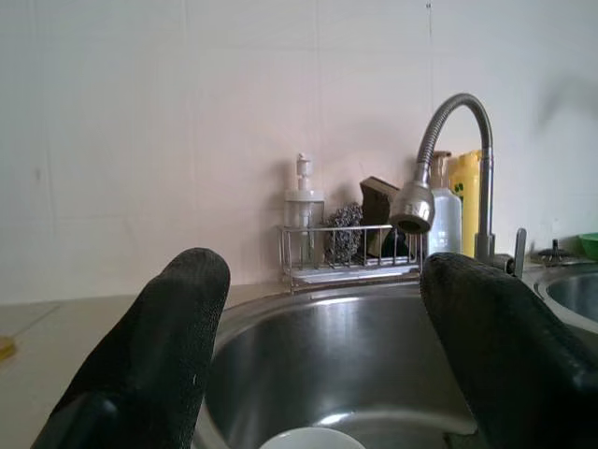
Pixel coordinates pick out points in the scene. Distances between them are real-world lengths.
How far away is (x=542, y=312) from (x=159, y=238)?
519 mm

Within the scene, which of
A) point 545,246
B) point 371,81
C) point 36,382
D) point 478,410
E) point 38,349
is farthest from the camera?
point 545,246

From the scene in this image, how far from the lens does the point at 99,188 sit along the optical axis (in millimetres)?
504

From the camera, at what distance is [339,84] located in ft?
1.870

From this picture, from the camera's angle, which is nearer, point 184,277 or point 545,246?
point 184,277

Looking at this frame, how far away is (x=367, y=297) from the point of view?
499mm

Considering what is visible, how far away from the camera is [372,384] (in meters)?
0.486

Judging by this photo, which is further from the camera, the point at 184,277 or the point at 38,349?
the point at 38,349

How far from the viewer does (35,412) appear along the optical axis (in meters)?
0.250

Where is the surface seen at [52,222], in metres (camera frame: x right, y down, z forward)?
(-0.326, -0.002, 0.495)

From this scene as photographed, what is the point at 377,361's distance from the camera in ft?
1.597

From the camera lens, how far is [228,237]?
54.6 centimetres

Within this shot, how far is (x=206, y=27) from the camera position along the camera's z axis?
0.521 metres

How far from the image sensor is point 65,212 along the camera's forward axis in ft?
1.632

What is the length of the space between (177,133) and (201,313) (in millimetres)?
487

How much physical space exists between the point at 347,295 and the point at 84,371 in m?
0.456

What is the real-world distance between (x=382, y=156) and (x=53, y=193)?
1.523 ft

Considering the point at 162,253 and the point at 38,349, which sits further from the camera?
the point at 162,253

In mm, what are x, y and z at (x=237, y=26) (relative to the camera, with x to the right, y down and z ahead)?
(-90, -277, 531)

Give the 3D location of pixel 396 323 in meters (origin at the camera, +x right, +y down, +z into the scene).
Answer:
(0.123, 0.129, 0.493)

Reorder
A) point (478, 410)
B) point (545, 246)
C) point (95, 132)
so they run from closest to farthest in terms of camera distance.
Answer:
point (478, 410) → point (95, 132) → point (545, 246)

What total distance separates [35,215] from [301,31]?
0.443 m

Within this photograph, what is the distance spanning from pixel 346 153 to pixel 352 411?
1.170 ft
